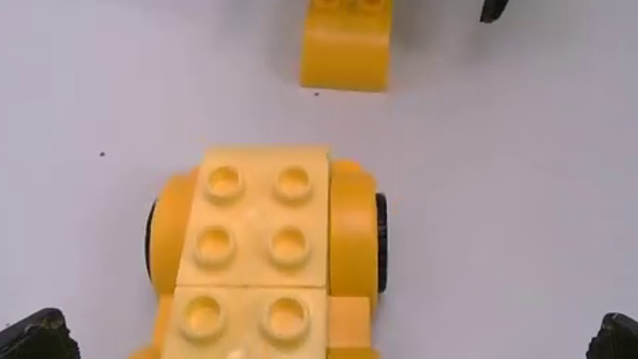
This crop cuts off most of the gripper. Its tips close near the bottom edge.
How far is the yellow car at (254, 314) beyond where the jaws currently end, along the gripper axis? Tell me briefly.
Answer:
Approx. 1.2 cm.
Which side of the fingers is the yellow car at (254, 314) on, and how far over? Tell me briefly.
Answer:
Estimate: 1.5 cm left.
